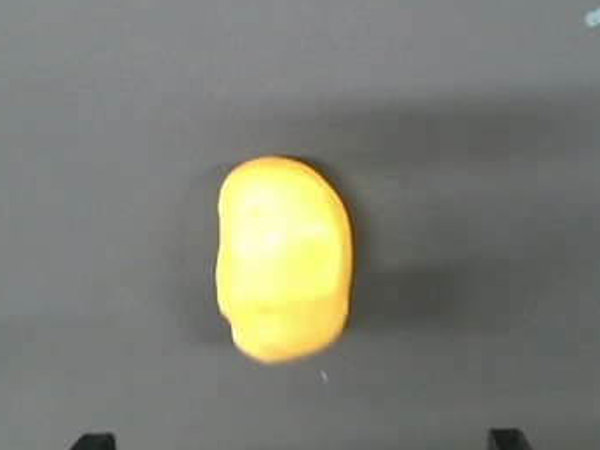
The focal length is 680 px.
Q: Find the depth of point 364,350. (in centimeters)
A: Approximately 34.5 centimeters
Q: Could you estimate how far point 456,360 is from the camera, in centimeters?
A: Approximately 34.6 centimeters
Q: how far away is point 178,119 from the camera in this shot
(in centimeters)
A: Approximately 30.8 centimeters
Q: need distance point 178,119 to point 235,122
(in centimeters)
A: Approximately 2.6 centimeters
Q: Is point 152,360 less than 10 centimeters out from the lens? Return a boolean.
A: False
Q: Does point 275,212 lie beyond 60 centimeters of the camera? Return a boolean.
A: False
